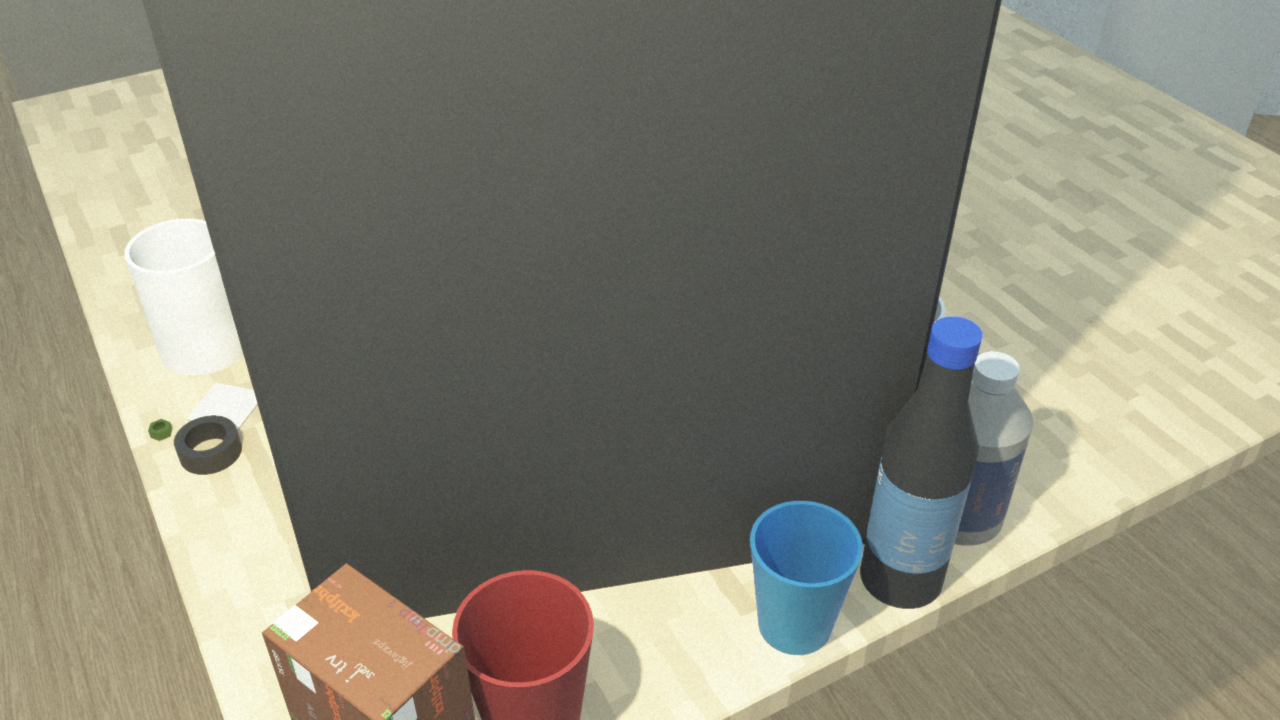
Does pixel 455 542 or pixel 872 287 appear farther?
pixel 455 542

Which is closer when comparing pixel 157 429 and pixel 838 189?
pixel 838 189

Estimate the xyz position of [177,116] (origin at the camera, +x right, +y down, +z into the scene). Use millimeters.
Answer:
(-220, -116, 567)

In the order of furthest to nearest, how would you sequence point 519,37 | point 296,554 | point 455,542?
1. point 296,554
2. point 455,542
3. point 519,37

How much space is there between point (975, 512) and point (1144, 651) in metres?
1.186

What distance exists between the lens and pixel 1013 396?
82.5 centimetres

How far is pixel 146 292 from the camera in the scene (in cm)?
98.0

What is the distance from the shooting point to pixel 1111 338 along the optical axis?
3.525 feet

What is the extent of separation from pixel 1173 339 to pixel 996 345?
0.162 m

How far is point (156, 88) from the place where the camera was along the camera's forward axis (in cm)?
142.3

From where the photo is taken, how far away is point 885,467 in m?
0.785

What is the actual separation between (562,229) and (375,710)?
271mm

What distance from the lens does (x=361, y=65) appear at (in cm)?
56.6

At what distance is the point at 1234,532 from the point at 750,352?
64.78 inches

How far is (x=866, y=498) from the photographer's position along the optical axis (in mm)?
857

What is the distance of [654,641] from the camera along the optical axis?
826 mm

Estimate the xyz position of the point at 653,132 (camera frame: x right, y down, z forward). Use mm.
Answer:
(7, -119, 623)

